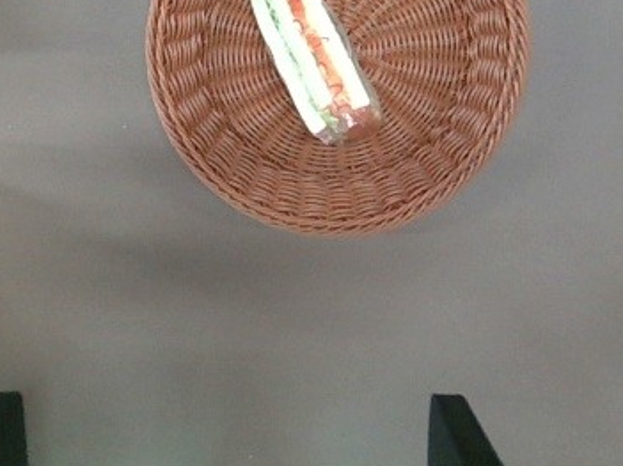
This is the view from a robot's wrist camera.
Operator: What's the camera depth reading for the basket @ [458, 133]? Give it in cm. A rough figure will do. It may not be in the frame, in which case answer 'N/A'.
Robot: 56 centimeters
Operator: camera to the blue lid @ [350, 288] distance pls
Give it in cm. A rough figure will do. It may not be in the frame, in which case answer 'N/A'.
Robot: N/A
